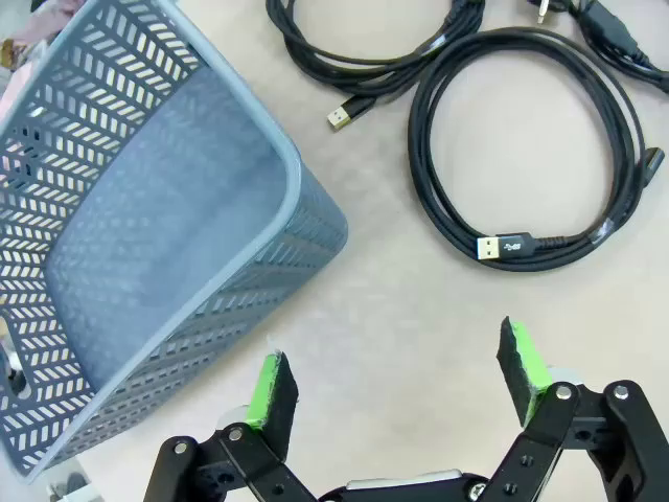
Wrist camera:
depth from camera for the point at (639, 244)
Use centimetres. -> 19.7 cm
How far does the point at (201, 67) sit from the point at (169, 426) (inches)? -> 12.0 in
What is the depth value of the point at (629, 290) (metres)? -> 0.198 m
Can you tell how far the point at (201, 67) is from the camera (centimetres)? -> 28.1 cm
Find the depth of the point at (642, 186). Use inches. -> 7.3 in
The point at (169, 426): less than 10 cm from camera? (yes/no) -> no
